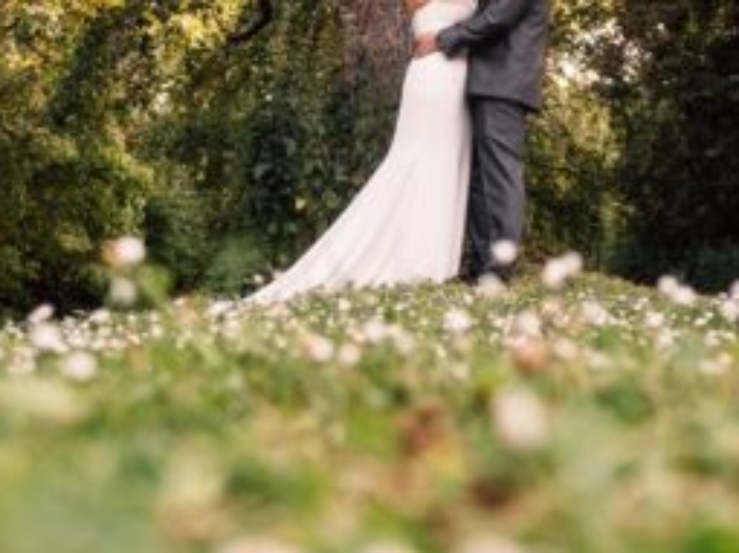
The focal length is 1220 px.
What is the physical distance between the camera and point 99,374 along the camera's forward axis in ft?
12.3

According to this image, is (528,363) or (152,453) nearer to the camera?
(152,453)

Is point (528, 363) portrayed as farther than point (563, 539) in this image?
Yes

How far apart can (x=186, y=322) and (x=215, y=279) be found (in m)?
7.15

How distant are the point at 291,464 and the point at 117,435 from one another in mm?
671

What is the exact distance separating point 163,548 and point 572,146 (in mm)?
25197

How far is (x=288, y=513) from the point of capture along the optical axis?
76.1 inches

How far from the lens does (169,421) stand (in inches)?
118

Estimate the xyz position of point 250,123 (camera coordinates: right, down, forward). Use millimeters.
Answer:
(-1195, -1553, 12691)

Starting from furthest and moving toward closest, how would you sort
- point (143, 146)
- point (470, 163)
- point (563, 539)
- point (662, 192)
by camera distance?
point (143, 146)
point (662, 192)
point (470, 163)
point (563, 539)

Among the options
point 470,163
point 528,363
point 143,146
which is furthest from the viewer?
point 143,146

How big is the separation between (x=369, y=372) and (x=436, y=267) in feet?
23.4

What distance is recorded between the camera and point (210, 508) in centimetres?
202

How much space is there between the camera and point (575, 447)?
200 cm

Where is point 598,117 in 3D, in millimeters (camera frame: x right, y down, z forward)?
(5340, -3700, 28397)

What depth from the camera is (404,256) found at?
34.5 feet

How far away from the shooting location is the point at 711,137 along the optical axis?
69.6ft

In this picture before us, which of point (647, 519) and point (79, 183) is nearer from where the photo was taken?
point (647, 519)

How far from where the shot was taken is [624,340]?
4.55m

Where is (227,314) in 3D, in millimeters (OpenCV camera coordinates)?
(-770, 211, 6764)

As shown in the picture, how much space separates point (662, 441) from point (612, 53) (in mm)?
22984

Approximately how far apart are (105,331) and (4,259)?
703 inches

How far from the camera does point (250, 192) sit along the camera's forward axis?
41.6 feet
